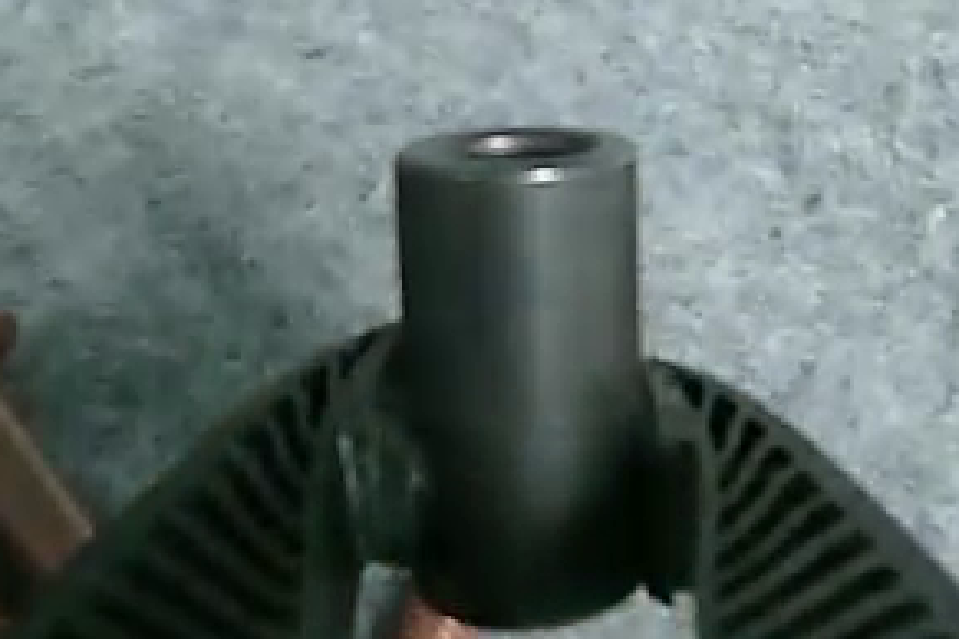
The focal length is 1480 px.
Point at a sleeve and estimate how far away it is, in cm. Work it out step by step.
Position in the image: (515, 367)
Edges: (393, 378), (647, 378)
Apparent size = 647 - 393 = 254 px
True size: about 2.0 cm
Depth = focal length * true size / apparent size = 1480 * 2.0 / 254 = 11.7 cm
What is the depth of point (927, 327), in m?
0.22
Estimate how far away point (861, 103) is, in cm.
24.3
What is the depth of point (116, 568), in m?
0.09
